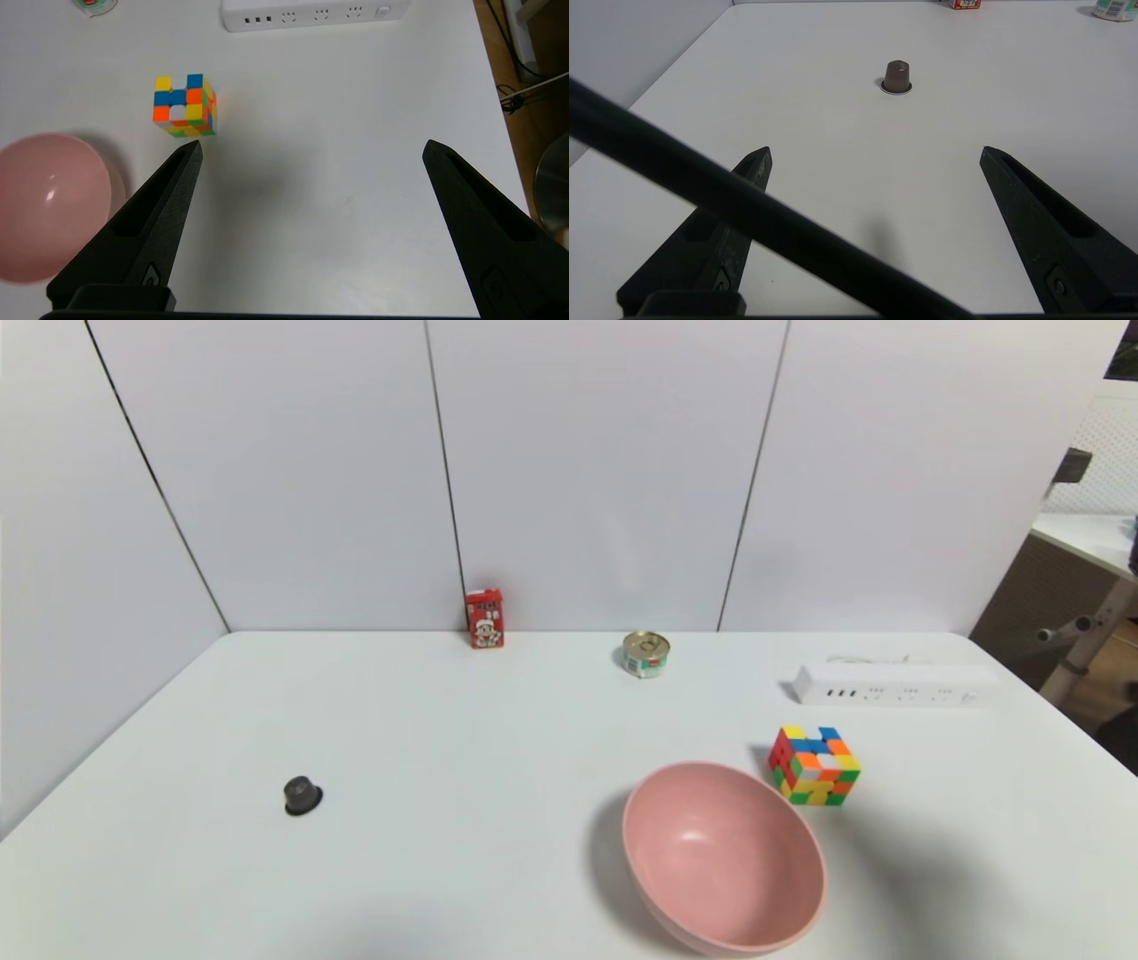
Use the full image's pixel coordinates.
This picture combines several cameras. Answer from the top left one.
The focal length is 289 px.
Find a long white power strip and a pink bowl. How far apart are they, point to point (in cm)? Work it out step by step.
Long white power strip: pixel (313, 14), depth ≈ 36.8 cm
Pink bowl: pixel (48, 207), depth ≈ 34.1 cm
Gap in the image plane ≈ 40.1 cm
Depth gap = 36.8 - 34.1 = 2.7 cm
Total distance = √(gap in the image plane² + depth gap²) = √(40.1² + 2.7²) = 40.2 cm
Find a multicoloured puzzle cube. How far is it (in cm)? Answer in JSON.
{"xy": [184, 106], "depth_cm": 31.4}
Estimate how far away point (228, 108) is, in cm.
37.3
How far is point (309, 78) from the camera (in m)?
0.378
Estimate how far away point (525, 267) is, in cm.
6.4
